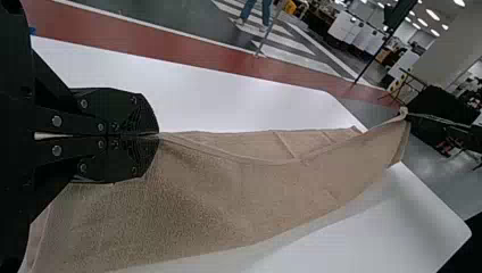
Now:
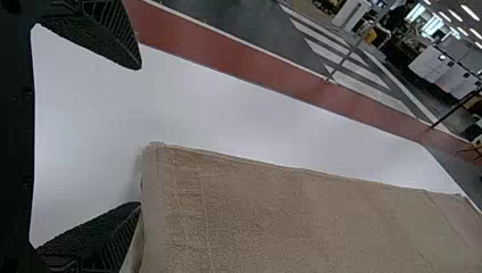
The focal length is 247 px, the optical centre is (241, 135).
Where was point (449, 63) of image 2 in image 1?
[360, 24]
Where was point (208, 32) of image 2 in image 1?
[126, 23]
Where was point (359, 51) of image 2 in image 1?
[283, 23]
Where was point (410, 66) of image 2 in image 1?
[330, 31]
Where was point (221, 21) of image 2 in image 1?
[138, 9]
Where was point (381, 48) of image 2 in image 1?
[302, 18]
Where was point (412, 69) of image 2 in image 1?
[331, 34]
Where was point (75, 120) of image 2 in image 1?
out of view
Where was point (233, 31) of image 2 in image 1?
[153, 19]
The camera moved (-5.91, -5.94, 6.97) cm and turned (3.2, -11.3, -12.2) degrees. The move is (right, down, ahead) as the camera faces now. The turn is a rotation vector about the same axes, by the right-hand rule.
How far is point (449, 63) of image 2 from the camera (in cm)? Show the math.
Same point in image 1: (360, 24)
Lens distortion: small
Corrected for the turn = (360, 24) rotated by (-3.2, 11.3, 12.2) degrees = (446, 62)
Disparity in x = 446 - 449 = -3 px, too small to triangulate
Estimated depth ~ 688.3 cm
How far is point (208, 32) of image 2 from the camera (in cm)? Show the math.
Same point in image 1: (126, 23)
Lens distortion: small
Corrected for the turn = (126, 23) rotated by (-3.2, 11.3, 12.2) degrees = (205, 30)
Disparity in x = 205 - 208 = -3 px, too small to triangulate
Estimated depth ~ 273.4 cm
